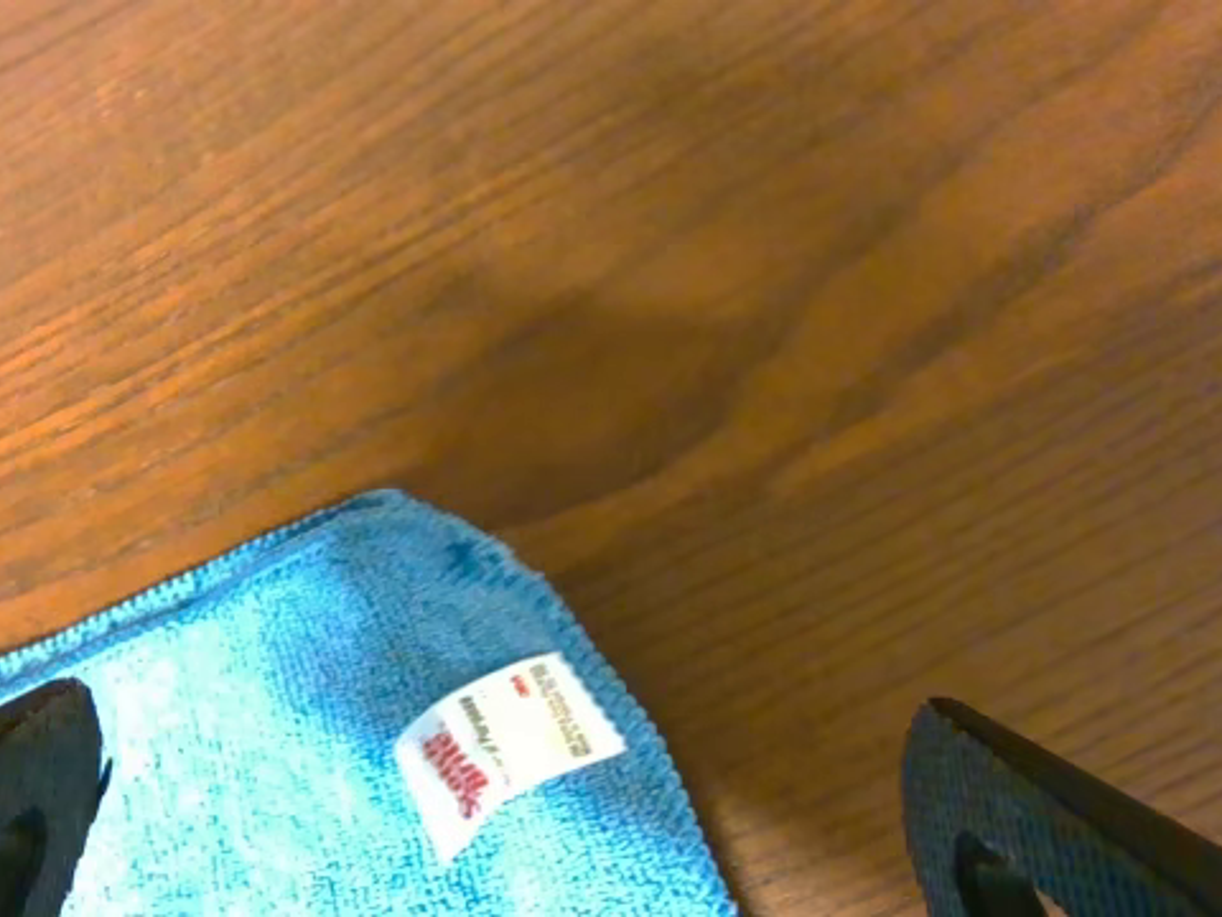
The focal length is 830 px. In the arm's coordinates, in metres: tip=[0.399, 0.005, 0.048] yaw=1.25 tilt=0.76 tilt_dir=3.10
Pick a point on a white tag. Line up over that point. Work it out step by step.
White tag: pixel (518, 727)
Where the gripper would land: (557, 744)
Error right in the image: about -0.006 m
Error up in the image: about 0.002 m
Image right, in the arm's axes = (cos(yaw), sin(yaw)) = (cos(1.25), sin(1.25)) = (0.315, 0.949)
Image up, in the arm's axes = (-sin(yaw), cos(yaw)) = (-0.949, 0.315)
Move = error right * image right + error up * image up = -0.006 * (0.315, 0.949) + 0.002 * (-0.949, 0.315) = (-0.004, -0.005) m
Target = tip + move = (0.399, 0.005) + (-0.004, -0.005) = (0.395, 0.000) m
Distance to move = sqrt((-0.004)^2 + (-0.005)^2) = 0.006 m
Lined up to begin with (within 0.02 m)? 0.006 < 0.02, so yes
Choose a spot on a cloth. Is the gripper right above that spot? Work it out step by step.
Cloth: pixel (263, 671)
Where the gripper would land: (557, 744)
Error right in the image: about -0.055 m
Error up in the image: about 0.011 m
Image right, in the arm's axes = (cos(yaw), sin(yaw)) = (cos(1.25), sin(1.25)) = (0.315, 0.949)
Image up, in the arm's axes = (-sin(yaw), cos(yaw)) = (-0.949, 0.315)
Move = error right * image right + error up * image up = -0.055 * (0.315, 0.949) + 0.011 * (-0.949, 0.315) = (-0.028, -0.049) m
Target = tip + move = (0.399, 0.005) + (-0.028, -0.049) = (0.371, -0.044) m
Distance to move = sqrt((-0.028)^2 + (-0.049)^2) = 0.056 m
Lined up (within 0.02 m)? 0.056 >= 0.02, so no
